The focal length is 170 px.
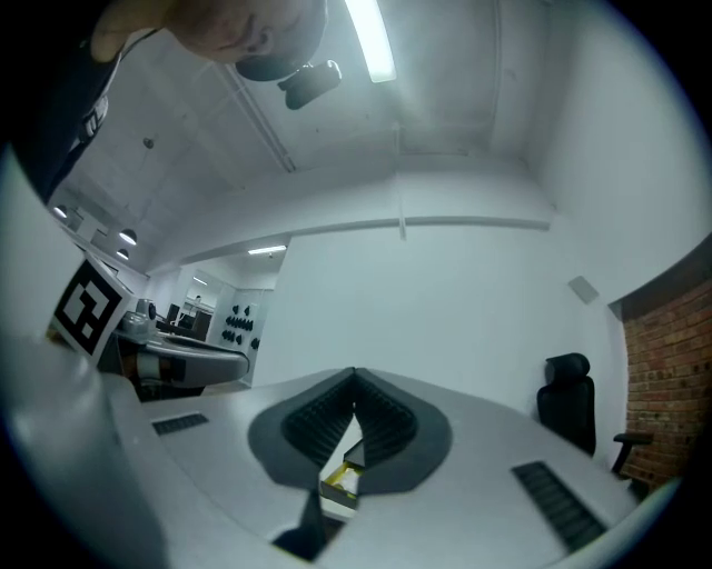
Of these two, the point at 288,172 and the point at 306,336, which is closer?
the point at 306,336

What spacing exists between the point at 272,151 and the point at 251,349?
3.54 meters

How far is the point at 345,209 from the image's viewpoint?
1394 millimetres

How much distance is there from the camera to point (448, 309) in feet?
2.87

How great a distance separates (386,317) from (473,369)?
0.55 m

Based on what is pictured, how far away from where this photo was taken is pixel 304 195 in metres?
1.71

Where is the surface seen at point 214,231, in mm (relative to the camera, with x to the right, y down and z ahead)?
(-2235, -835, 2065)

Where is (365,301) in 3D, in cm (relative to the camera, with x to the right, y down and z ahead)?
(4.7, 10.2, 102.0)

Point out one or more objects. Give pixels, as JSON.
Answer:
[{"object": "box", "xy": [339, 480]}]

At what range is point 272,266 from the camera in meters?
3.51

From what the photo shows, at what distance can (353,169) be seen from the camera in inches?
67.05

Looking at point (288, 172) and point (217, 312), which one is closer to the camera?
point (288, 172)

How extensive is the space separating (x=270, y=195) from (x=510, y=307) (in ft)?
9.06

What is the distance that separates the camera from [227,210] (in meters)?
2.27

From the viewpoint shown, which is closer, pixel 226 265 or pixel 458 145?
pixel 458 145

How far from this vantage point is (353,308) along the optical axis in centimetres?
101.9

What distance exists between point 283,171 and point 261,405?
2922 mm

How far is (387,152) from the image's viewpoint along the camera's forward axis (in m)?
1.70
